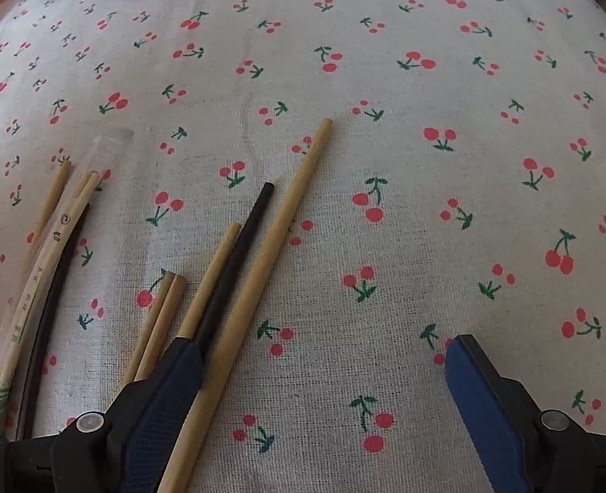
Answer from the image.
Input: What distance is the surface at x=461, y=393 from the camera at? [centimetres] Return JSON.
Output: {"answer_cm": 9.9}
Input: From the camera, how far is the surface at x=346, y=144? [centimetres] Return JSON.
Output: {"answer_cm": 14.9}
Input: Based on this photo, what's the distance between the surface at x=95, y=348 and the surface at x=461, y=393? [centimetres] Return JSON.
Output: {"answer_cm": 12.7}
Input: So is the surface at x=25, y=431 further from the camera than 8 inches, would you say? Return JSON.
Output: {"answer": false}
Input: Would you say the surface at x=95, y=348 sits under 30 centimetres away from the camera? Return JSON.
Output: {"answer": true}
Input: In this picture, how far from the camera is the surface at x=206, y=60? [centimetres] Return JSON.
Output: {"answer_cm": 17.6}
